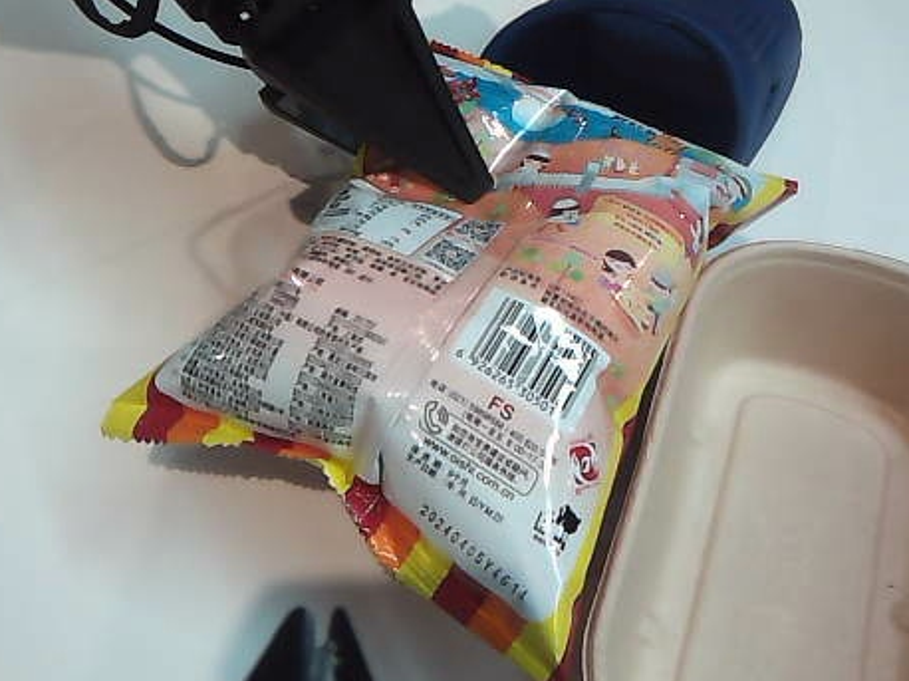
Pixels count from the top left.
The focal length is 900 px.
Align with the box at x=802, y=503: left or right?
right

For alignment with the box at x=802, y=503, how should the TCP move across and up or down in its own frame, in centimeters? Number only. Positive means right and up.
[+13.6, -13.2]

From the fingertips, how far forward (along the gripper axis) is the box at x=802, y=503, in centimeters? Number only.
15.2

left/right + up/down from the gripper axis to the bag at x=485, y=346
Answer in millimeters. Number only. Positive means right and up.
[+28, -49]

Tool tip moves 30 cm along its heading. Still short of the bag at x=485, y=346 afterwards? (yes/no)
No.

